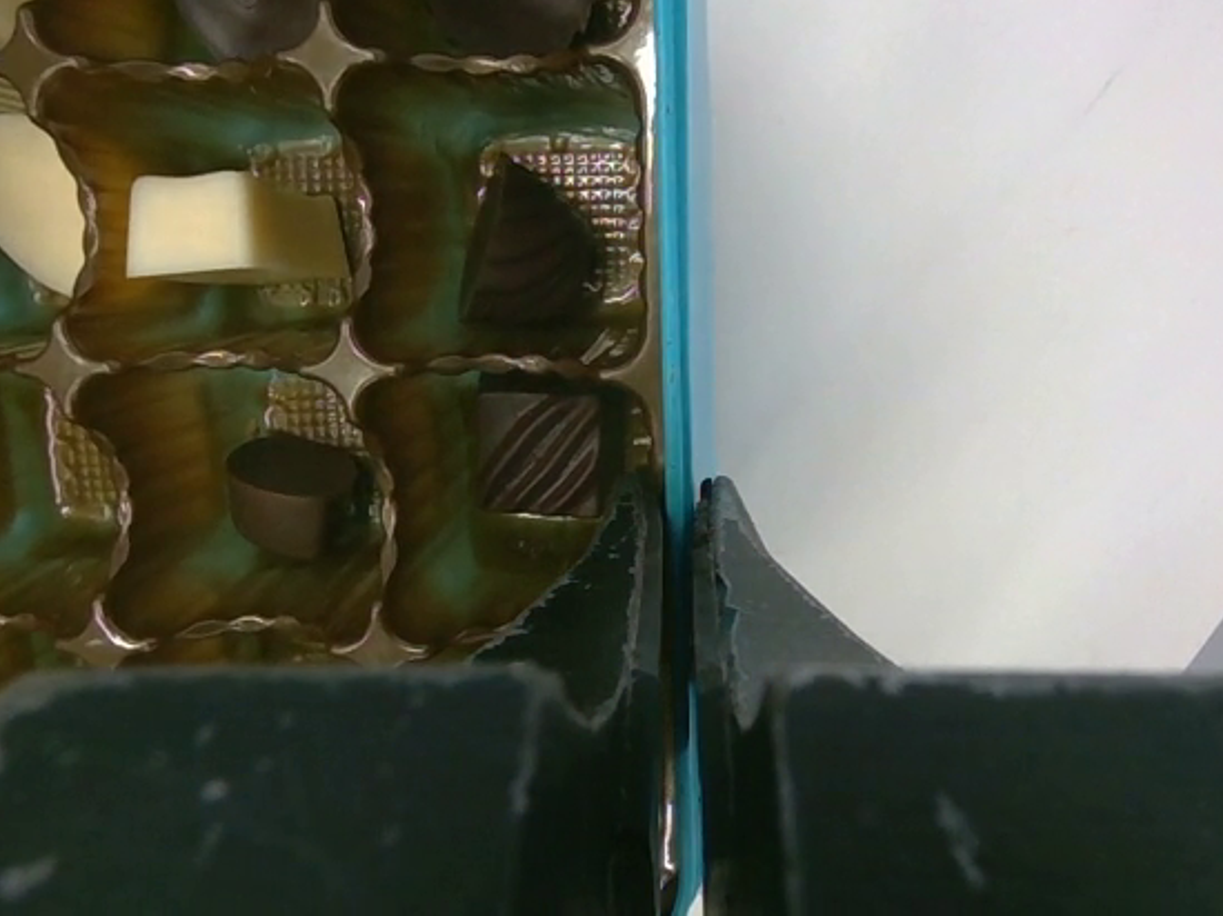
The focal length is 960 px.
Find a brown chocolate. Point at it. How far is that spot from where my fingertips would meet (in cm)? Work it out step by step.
Where the fingertips would meet: at (683, 494), depth ~ 15.0 cm
Brown chocolate: at (287, 472), depth ~ 16.5 cm
Forward = object depth - fingertip depth = 16.5 - 15.0 = 1.5 cm
Right of the fingertips ~ -6.8 cm
Down from the fingertips ~ -0.2 cm
Straight-line distance = sqrt(forward**2 + right**2 + down**2) = sqrt(1.5**2 + (-6.8)**2 + (-0.2)**2) = 7.0 cm
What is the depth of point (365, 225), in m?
0.161
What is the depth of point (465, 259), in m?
0.166
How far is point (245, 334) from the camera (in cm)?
17.4
